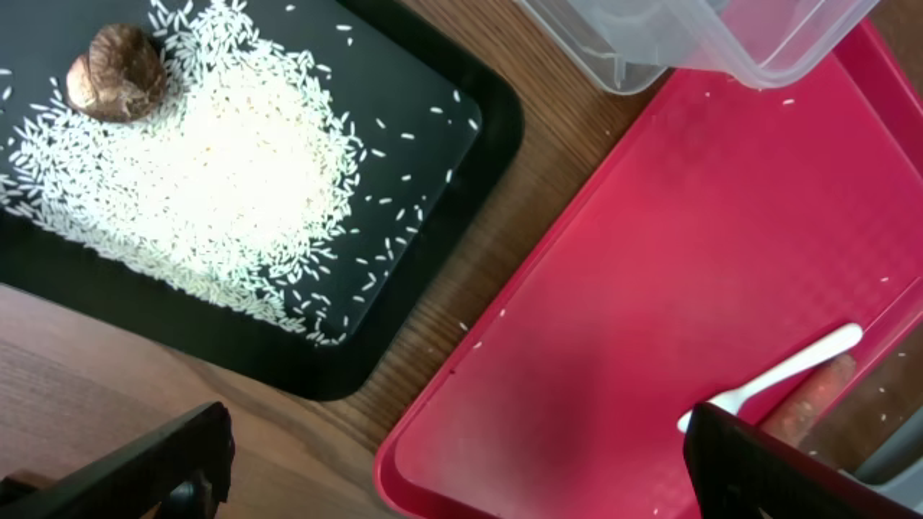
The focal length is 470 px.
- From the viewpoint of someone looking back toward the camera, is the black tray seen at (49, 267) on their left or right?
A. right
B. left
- A. right
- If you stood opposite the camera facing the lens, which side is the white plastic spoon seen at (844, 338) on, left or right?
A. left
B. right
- A. left
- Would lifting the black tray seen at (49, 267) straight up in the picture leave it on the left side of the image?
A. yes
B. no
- A. yes
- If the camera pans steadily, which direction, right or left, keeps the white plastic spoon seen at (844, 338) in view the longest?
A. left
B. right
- B. right
